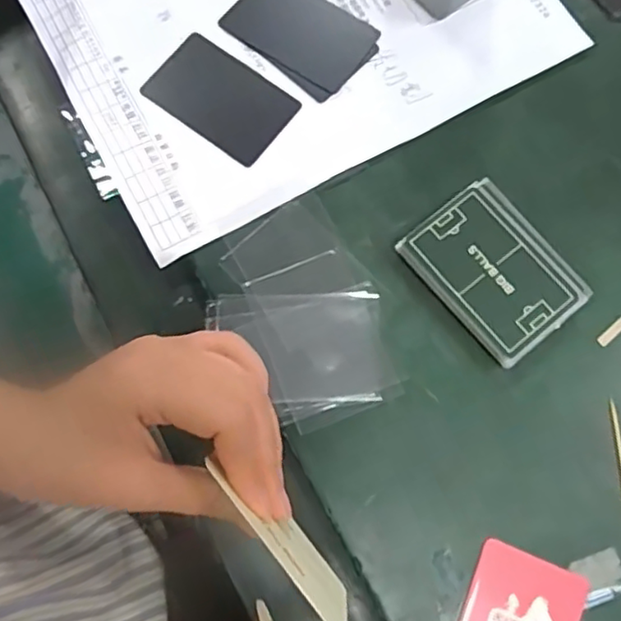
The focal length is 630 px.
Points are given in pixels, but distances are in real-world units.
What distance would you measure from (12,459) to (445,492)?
20.4 cm

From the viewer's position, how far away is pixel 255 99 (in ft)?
1.24

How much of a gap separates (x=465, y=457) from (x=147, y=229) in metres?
0.21

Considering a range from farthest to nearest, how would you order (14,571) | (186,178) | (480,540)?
(186,178)
(480,540)
(14,571)

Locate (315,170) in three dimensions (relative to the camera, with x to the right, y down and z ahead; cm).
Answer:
(0.3, -8.1, 36.4)

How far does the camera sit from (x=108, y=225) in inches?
14.29

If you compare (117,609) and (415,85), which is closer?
(117,609)

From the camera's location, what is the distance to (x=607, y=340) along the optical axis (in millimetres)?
344

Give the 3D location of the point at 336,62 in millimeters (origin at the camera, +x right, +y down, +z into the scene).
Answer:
(16, -152, 385)

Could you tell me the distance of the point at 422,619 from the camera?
30.8 cm

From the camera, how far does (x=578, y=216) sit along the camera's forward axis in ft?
1.17

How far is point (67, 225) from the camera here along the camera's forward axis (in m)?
0.37

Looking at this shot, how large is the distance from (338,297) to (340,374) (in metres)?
0.04

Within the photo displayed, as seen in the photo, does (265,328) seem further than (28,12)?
No

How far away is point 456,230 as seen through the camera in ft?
1.13

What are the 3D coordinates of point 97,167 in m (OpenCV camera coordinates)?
(-0.124, -0.083, 0.365)

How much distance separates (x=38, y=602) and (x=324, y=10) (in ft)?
1.21

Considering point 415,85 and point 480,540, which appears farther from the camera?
point 415,85

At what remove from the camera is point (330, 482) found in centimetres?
32.4

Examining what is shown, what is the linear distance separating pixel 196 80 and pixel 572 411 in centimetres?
28.9

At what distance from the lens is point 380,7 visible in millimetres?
398

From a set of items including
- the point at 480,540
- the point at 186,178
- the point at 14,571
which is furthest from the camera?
the point at 186,178

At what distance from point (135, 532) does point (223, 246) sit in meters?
0.18
